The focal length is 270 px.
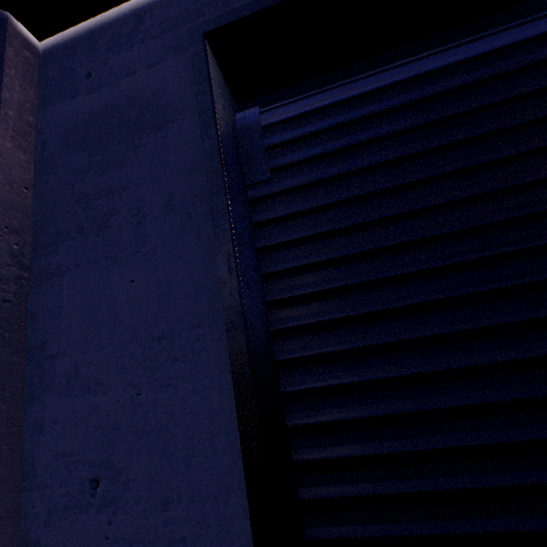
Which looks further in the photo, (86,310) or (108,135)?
(108,135)

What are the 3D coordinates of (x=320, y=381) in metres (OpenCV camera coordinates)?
(0.20, 0.46, 1.17)

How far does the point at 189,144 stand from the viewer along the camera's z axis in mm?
1224

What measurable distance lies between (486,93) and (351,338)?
4.22ft

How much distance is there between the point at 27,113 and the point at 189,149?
101cm

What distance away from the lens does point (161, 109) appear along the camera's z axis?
1.30 m

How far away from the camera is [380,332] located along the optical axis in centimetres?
116

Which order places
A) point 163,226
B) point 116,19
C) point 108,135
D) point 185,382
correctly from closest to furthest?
point 185,382, point 163,226, point 108,135, point 116,19

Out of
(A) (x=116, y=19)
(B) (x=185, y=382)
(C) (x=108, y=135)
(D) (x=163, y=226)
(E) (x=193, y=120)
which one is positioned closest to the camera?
(B) (x=185, y=382)

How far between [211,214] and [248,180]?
1.44 ft

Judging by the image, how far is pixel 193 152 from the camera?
3.97 feet

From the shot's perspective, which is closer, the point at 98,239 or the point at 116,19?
the point at 98,239

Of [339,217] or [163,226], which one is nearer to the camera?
[163,226]

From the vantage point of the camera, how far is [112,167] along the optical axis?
130 cm

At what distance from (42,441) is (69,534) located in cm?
35

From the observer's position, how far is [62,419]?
3.59 ft

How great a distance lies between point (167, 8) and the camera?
1436mm

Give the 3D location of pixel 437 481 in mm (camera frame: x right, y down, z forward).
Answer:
(607, 772, 1015)

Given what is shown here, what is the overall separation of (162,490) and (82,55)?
84.7 inches

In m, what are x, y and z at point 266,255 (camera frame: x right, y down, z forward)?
(-0.04, -0.09, 1.34)

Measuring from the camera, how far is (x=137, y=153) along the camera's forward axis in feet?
4.21

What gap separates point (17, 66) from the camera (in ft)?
4.78

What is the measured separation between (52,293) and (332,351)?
1.28m
